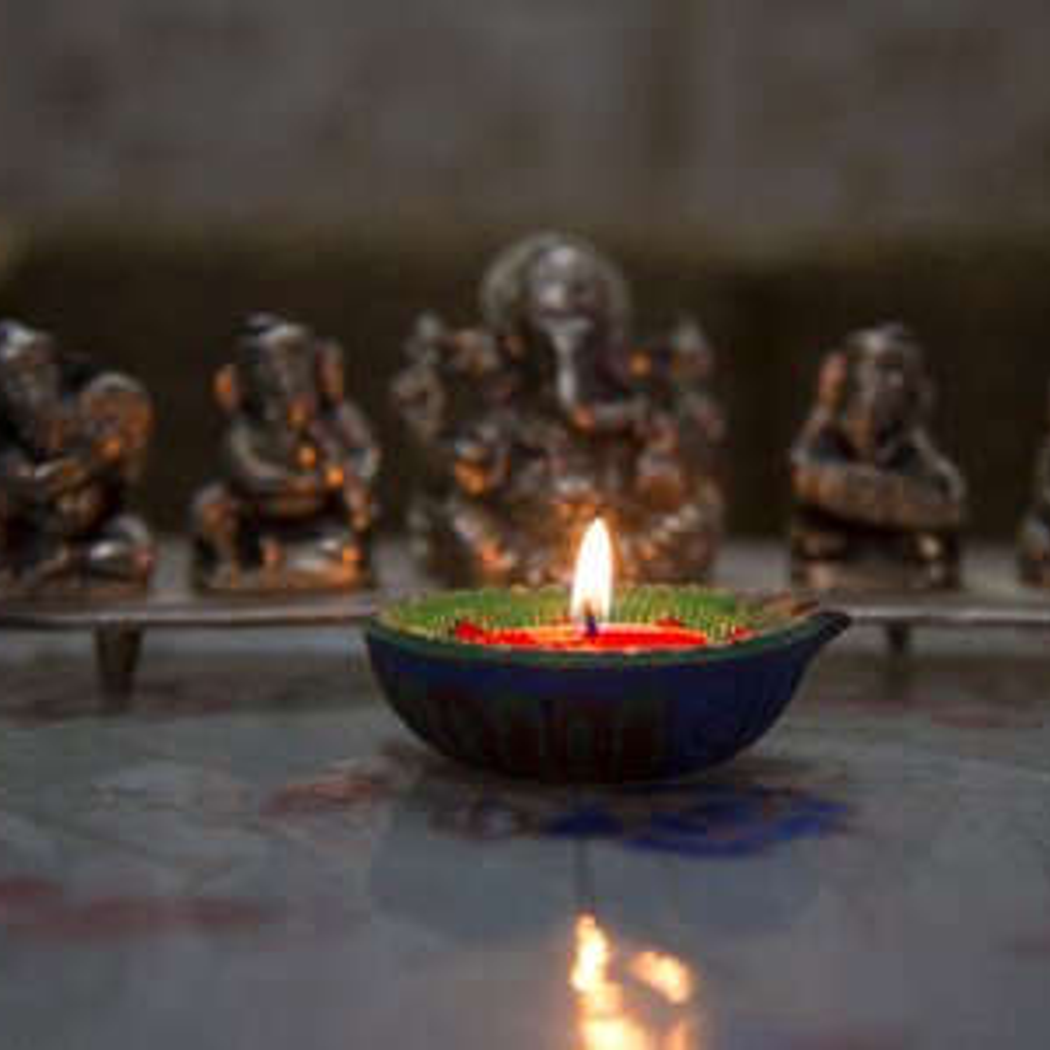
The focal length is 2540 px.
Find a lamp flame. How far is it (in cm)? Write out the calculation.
Location: (593, 579)
Endpoints: (589, 631), (596, 519)
Size in pixels = √((596 − 589)² + (631 − 519)²) = 112 px
Physical size ≈ 1.8 cm
Distance = focal length × physical size / size in pixels = 2540 × 1.8 / 112 = 40.8 cm
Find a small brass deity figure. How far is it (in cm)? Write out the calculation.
Location: (558, 428)
Endpoints: (484, 278), (635, 579)
Size in pixels = √((635 − 484)² + (579 − 278)²) = 337 px
Physical size ≈ 7.2 cm
Distance = focal length × physical size / size in pixels = 2540 × 7.2 / 337 = 54.3 cm
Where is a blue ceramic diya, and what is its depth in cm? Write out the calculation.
Location: (593, 684)
Endpoints: (383, 684), (845, 628)
Size in pixels = √((845 − 383)² + (684 − 628)²) = 465 px
Physical size ≈ 7.0 cm
Distance = focal length × physical size / size in pixels = 2540 × 7.0 / 465 = 38.2 cm
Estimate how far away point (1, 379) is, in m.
0.482
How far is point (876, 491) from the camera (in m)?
0.496
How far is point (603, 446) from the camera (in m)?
0.549
